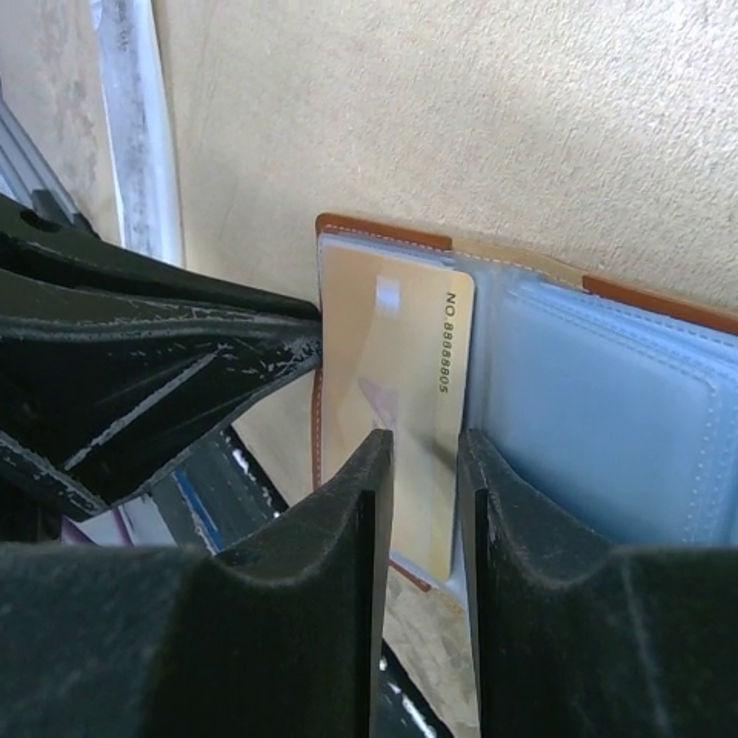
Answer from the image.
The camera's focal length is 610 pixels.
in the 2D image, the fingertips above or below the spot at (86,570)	above
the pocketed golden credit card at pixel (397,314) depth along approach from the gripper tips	2.8 centimeters
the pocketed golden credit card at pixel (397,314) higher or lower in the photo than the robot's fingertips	higher
